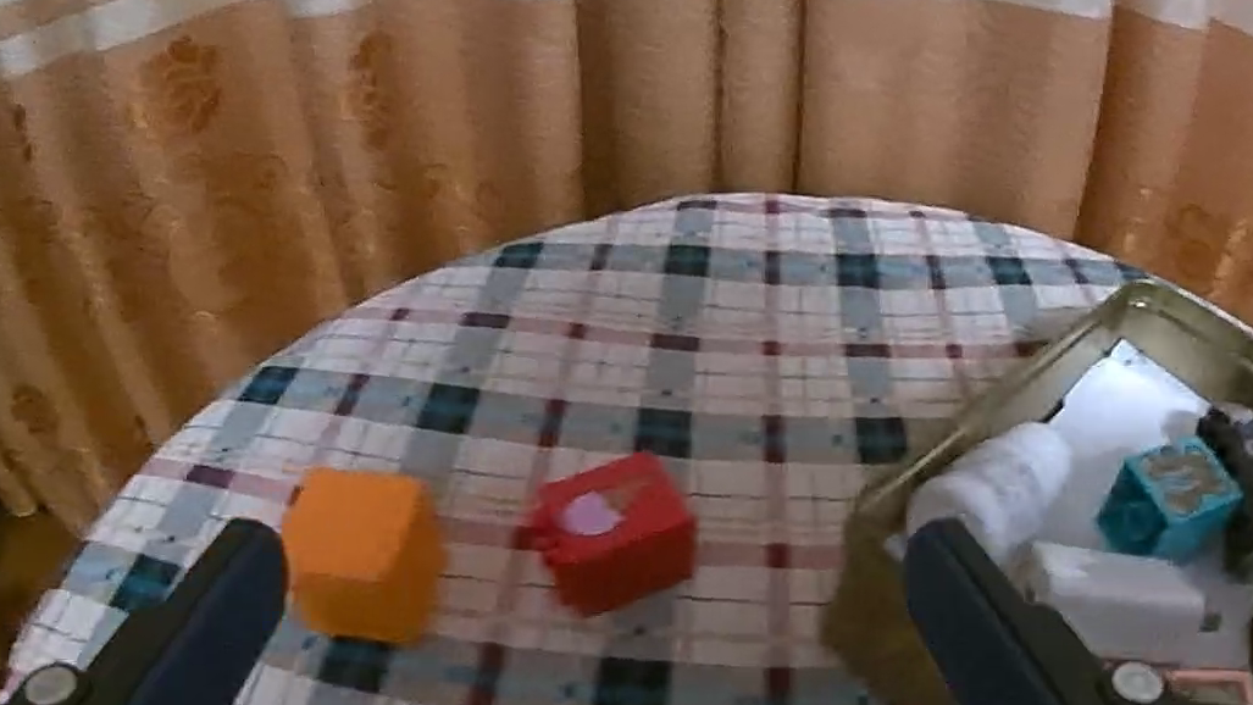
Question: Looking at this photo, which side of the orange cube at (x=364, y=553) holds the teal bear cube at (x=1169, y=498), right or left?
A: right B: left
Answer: A: right

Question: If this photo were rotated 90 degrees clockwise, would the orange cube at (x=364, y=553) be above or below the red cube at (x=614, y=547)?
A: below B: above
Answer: B: above

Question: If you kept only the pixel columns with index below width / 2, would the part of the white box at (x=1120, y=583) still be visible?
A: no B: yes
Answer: A: no

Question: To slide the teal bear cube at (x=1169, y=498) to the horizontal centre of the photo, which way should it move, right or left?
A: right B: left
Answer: B: left

